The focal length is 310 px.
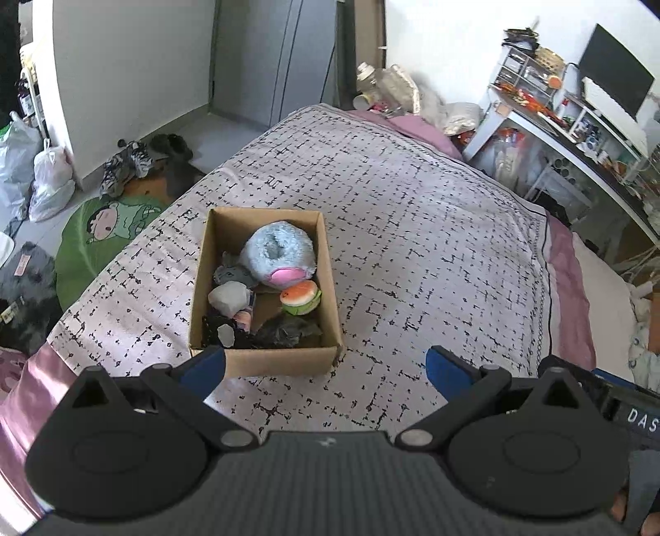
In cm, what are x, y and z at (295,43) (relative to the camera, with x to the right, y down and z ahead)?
(-14.8, -108.4, 113.1)

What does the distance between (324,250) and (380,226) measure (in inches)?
7.98

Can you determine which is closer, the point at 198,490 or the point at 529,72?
the point at 198,490

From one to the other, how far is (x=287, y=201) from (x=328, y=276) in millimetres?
245

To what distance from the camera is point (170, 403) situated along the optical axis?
6.8 cm

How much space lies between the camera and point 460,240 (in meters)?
0.559

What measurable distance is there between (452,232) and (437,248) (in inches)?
2.52

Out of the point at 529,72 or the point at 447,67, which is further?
the point at 447,67

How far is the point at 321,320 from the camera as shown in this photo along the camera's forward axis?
0.374 metres

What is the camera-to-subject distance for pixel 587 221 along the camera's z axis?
0.924 metres

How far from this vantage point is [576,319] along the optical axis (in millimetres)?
490

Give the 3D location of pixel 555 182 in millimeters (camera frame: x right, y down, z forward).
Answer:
(1016, -410, 1044)

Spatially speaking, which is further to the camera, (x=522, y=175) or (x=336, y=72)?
(x=522, y=175)

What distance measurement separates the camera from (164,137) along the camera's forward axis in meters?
1.226

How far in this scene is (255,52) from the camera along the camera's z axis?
1.230m

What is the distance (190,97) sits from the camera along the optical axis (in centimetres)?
137.6

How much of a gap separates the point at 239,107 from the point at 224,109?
0.125 metres

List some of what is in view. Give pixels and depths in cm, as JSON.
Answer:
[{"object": "burger plush", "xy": [300, 297], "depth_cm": 37.3}, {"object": "patterned bedspread", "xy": [413, 247], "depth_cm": 51.7}]
